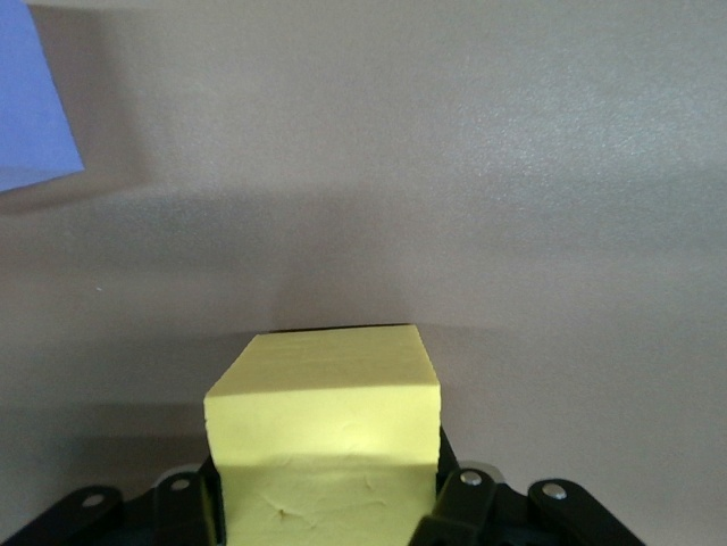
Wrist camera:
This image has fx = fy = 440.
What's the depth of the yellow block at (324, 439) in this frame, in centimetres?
It's roughly 11.5 cm from the lens.
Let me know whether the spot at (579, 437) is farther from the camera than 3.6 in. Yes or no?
Yes
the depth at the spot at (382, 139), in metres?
Roughly 0.161 m.
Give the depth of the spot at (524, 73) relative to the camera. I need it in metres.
Close to 0.155 m.
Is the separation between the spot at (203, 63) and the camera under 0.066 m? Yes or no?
No
